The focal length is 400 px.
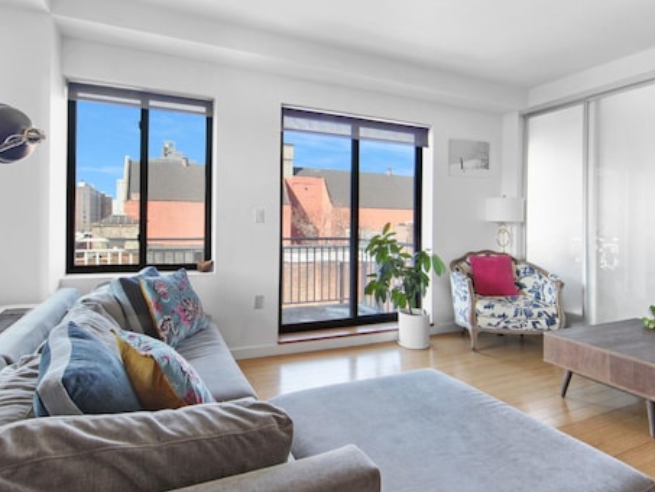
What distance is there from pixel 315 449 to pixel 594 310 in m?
3.55

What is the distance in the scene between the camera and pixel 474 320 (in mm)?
3734

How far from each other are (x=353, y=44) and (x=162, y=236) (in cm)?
222

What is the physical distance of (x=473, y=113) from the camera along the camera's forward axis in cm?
440

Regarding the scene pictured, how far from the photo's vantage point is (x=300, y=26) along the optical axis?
2978 millimetres

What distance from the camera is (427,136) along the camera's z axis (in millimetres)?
4254

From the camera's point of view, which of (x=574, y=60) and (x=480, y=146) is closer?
(x=574, y=60)

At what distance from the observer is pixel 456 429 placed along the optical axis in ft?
4.58

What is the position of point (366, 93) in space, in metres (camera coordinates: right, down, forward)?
(0.37, -1.45, 3.81)

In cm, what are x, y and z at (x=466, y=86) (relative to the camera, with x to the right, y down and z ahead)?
(136, -157, 397)

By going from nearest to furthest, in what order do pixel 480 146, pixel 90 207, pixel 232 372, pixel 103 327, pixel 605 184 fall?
pixel 103 327
pixel 232 372
pixel 90 207
pixel 605 184
pixel 480 146

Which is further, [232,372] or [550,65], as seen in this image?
[550,65]

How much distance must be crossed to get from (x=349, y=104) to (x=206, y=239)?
1798 millimetres

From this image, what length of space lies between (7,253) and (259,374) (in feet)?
5.95

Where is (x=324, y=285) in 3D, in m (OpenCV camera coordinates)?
(-0.04, 0.45, 4.57)

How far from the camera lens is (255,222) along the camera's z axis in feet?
11.1

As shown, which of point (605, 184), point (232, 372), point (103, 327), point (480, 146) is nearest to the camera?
point (103, 327)

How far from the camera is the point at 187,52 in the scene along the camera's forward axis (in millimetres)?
2993

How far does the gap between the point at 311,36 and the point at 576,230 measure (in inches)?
119

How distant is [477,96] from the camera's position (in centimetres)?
403

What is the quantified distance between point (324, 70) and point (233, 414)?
9.99 ft

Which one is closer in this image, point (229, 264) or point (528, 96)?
point (229, 264)

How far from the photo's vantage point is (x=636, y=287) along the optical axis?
3470mm
